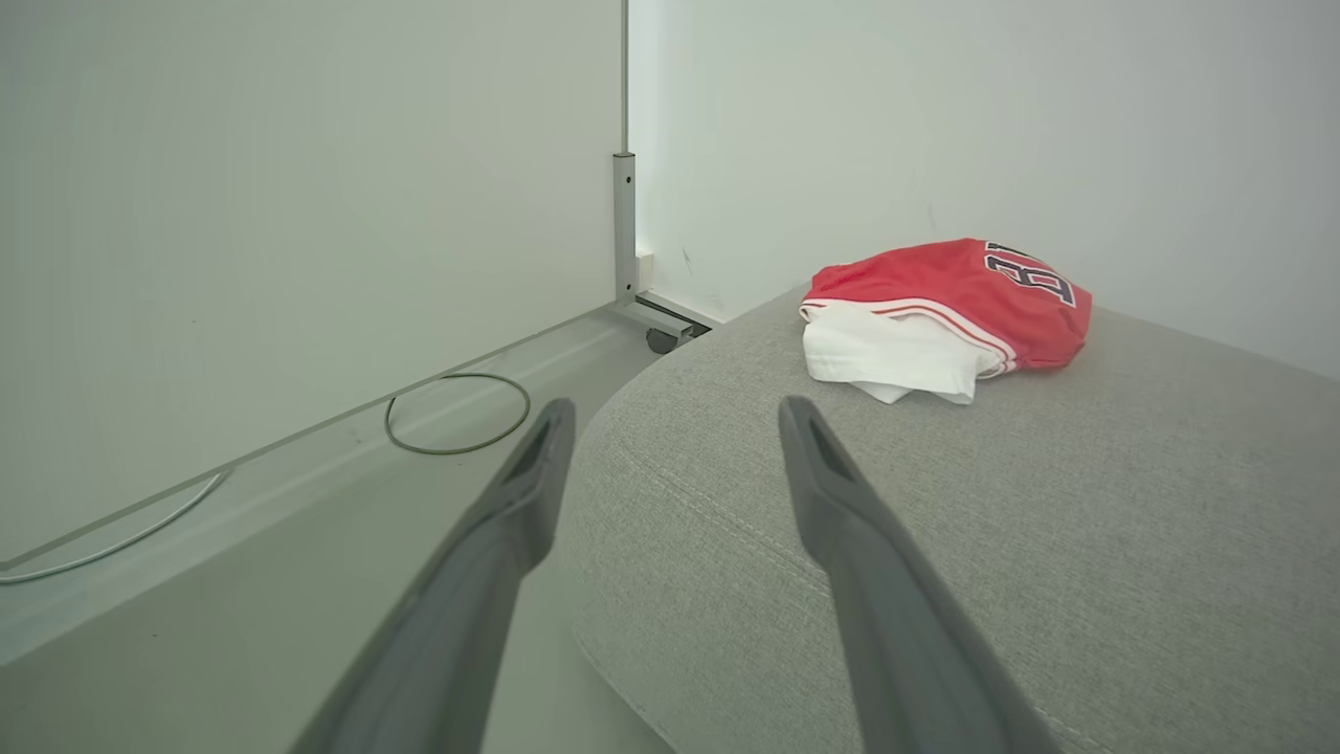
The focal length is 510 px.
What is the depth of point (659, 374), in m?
0.398
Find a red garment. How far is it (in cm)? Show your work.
Position in the image: (975, 284)
Edges: (847, 265), (1083, 340)
Span in pixels = √((1083 - 847)² + (340 - 265)²) = 248 px
Actual span ≈ 17.6 cm
Depth = focal length × actual span / span in pixels = 510 × 17.6 / 248 = 36.2 cm
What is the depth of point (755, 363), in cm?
38.8
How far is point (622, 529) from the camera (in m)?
0.329
